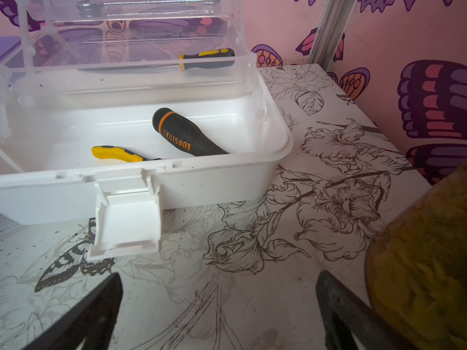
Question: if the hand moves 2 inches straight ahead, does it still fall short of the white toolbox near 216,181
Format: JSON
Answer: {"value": true}

